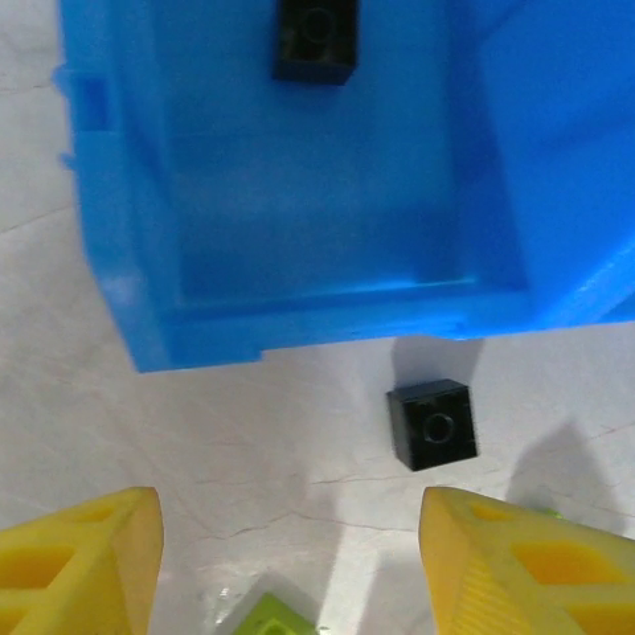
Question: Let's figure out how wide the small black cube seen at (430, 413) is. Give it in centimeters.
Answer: 3.4 cm

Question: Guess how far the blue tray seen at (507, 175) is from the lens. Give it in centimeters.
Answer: 19.3 cm

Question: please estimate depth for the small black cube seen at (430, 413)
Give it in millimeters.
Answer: 220 mm

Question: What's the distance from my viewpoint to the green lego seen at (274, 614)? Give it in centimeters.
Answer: 22.5 cm

